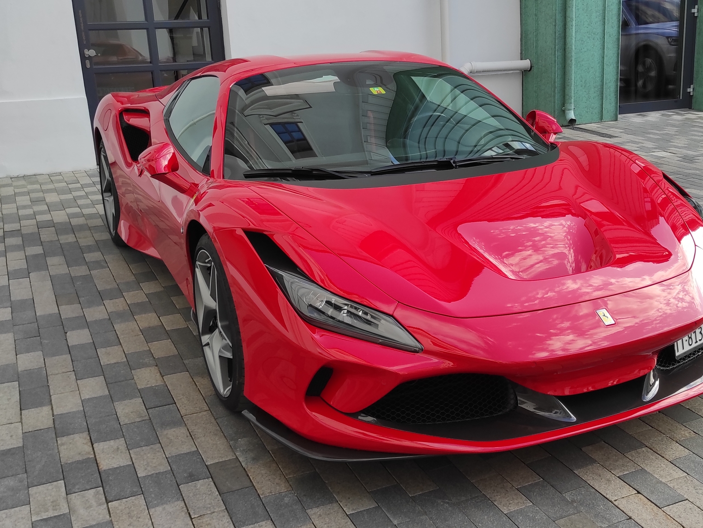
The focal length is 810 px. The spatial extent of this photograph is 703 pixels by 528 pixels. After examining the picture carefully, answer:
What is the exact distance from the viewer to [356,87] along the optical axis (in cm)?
355

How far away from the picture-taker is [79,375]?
139 inches

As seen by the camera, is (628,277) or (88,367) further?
(88,367)

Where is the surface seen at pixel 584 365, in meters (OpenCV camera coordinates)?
(0.67, 0.29, 2.28)

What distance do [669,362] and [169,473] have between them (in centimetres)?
166

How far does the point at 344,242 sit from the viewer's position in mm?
2570

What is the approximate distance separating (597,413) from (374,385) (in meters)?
0.67

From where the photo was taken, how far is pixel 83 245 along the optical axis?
5644 millimetres

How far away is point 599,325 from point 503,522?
63 centimetres

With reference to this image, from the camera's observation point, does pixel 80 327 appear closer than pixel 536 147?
No

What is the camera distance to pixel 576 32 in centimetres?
939

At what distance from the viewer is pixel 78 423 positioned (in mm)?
3080

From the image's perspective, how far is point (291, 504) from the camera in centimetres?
247

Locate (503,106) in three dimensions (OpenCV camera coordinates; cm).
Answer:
(71, -73, 372)

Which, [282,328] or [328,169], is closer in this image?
[282,328]

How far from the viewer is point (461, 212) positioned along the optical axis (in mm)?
2751

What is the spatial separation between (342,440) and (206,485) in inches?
20.5

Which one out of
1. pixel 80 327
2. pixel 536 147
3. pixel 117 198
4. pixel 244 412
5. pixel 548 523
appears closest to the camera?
pixel 548 523

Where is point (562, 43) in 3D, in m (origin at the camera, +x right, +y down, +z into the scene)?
(2.48, -2.61, 9.36)

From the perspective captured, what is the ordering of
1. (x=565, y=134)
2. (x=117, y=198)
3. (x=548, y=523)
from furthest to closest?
(x=565, y=134) → (x=117, y=198) → (x=548, y=523)

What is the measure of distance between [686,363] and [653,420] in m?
0.28

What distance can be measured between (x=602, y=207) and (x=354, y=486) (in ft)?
4.31

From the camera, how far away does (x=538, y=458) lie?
2602 mm
